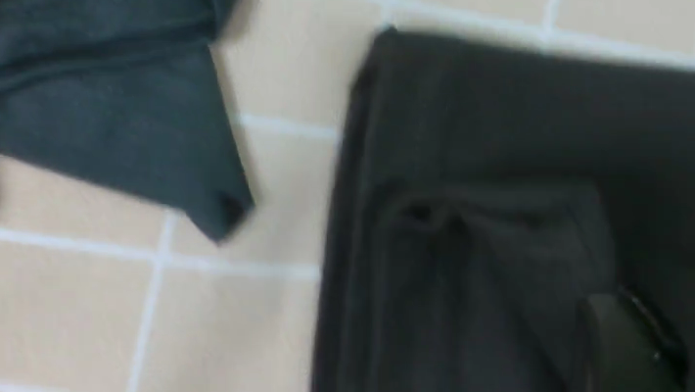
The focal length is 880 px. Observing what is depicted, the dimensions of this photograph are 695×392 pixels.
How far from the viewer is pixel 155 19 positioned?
0.709 ft

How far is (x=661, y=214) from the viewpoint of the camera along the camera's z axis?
0.244 meters

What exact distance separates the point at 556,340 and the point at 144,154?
0.386 feet

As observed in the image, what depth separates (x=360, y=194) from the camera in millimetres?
231

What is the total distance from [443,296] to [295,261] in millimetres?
40

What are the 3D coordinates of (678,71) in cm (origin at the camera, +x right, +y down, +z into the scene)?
(9.3, -3.5, 24.3)

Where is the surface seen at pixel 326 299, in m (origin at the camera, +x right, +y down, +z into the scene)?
(-0.005, 0.027, 0.234)

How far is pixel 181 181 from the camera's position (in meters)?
0.220

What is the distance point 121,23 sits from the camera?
21.4 centimetres

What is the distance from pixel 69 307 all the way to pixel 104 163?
0.123 ft

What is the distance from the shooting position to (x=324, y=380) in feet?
0.775

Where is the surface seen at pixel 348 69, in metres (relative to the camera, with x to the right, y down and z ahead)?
(0.000, -0.033, 0.230)

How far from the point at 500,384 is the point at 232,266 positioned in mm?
79

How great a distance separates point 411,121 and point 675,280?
88 millimetres

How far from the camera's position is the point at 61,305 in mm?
226

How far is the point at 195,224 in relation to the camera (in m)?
0.228

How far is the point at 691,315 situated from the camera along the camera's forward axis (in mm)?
247

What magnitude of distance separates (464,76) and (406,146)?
0.025m
